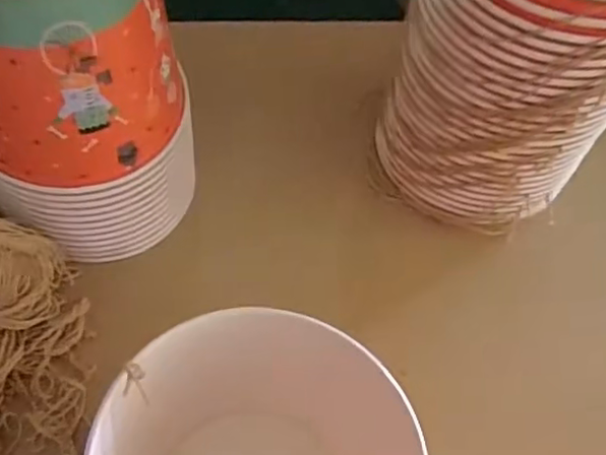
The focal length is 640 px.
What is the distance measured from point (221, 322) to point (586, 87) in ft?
0.873

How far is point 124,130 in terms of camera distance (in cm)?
40.7

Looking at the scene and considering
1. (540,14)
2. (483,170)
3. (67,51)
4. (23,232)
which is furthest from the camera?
(483,170)

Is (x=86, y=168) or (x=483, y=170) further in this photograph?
(x=483, y=170)

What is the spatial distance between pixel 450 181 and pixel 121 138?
25.1cm

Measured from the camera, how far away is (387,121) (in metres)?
0.543

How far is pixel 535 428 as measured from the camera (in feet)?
1.506

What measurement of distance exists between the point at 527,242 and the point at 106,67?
33.8 centimetres

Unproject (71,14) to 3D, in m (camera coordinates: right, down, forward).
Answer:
(-0.124, -0.110, 0.348)

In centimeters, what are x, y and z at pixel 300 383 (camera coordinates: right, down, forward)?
(-0.3, 9.3, 36.8)

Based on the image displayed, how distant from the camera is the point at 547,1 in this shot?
388 millimetres

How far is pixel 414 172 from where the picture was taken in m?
0.530

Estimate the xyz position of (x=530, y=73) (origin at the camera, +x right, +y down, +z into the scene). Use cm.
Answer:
(13.4, -8.9, 42.0)

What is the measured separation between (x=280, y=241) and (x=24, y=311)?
260mm

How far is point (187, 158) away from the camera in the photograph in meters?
0.520

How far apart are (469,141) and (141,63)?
0.233 meters

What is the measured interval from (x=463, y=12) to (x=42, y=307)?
0.335m

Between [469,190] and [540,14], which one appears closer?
[540,14]

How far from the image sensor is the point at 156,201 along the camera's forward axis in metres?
0.503

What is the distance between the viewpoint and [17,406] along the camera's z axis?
41.6cm

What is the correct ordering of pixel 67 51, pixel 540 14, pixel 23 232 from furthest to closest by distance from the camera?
pixel 23 232
pixel 540 14
pixel 67 51

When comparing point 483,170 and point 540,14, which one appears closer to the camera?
point 540,14

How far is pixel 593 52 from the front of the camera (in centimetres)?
40.4
